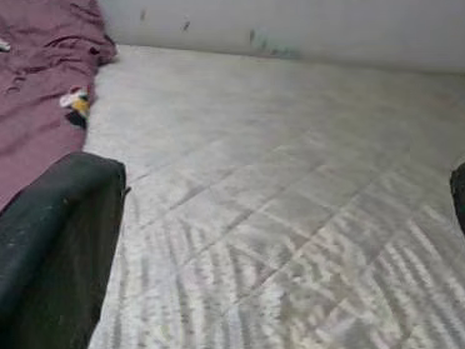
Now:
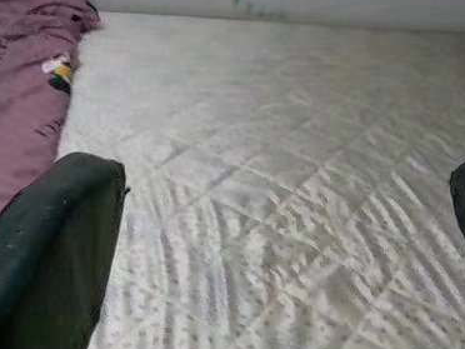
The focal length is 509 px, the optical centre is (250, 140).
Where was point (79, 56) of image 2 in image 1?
[96, 90]
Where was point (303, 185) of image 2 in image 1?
[319, 232]
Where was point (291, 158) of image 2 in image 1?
[307, 202]
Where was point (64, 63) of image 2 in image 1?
[81, 97]
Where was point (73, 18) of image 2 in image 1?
[91, 51]
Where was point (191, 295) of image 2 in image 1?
[207, 348]
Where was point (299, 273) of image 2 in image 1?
[316, 326]
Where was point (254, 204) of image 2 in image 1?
[270, 250]
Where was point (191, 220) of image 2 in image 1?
[207, 266]
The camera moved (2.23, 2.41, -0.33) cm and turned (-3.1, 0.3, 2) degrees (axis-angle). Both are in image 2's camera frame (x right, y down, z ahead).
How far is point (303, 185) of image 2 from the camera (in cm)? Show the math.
Same point in image 1: (319, 232)
Lens distortion: small
Corrected for the turn = (319, 232) rotated by (3.1, -0.3, -2) degrees = (318, 201)
Parallax in y = 201 - 185 = 16 px
Pixels from centre = 201 - 140 = 61 px
Depth = (focal length · move down - pixels from centre · move ahead) / parallax = (509 · 2.41 - 61 · (-0.33)) / 16 = (1226.69 - (-20.13)) / 16 = 1246.82 / 16 = 77.9 cm
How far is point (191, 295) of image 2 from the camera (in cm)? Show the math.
Same point in image 1: (207, 348)
Lens distortion: small
Corrected for the turn = (207, 348) rotated by (3.1, -0.3, -2) degrees = (212, 318)
Parallax in y = 318 - 295 = 23 px
Pixels from centre = 318 - 140 = 178 px
Depth = (focal length · move down - pixels from centre · move ahead) / parallax = (509 · 2.41 - 178 · (-0.33)) / 23 = (1226.69 - (-58.74)) / 23 = 1285.43 / 23 = 55.9 cm
